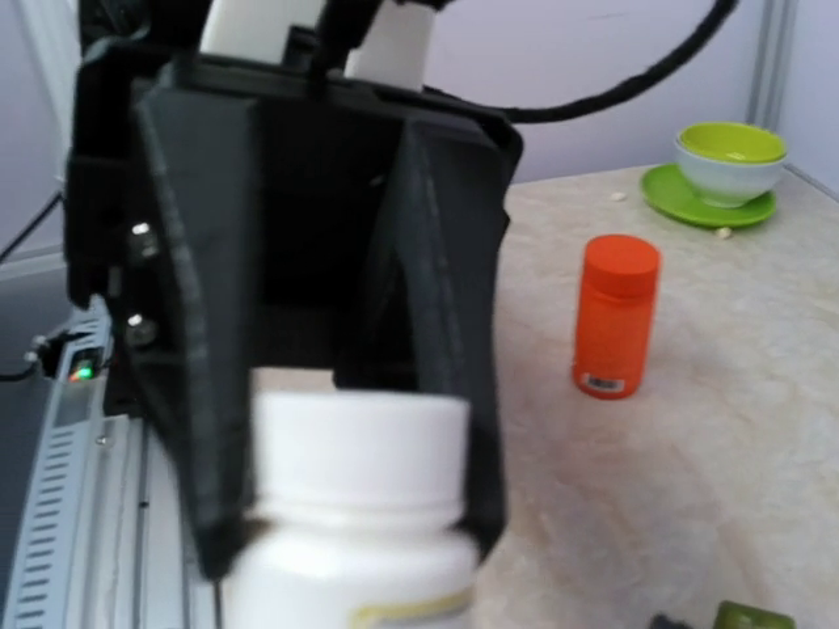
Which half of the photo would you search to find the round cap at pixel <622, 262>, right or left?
right

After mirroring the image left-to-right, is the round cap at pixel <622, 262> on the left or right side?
left

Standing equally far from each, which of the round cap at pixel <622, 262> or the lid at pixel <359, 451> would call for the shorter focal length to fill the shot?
the round cap

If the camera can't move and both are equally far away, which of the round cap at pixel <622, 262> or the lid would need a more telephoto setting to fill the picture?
the lid

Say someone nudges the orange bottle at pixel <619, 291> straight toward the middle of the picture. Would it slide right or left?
left

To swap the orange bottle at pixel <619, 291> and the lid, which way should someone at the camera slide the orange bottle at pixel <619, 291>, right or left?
left

